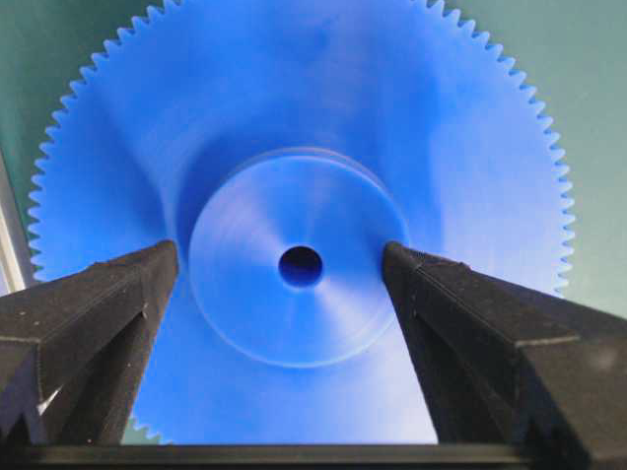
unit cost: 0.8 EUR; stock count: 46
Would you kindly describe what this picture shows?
A blue plastic gear with a raised round hub and a central hole sits on a greenish surface, with two dark gripper fingers reaching in from the bottom corners.
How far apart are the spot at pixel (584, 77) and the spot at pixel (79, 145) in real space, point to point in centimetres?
13.6
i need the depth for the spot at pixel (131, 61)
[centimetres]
15.6
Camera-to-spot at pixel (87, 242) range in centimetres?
17.0
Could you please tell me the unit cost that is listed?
0.8 EUR
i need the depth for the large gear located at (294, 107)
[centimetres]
16.1
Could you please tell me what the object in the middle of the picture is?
A blue gear
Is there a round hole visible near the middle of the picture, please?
Yes, there is a round hole near the middle.
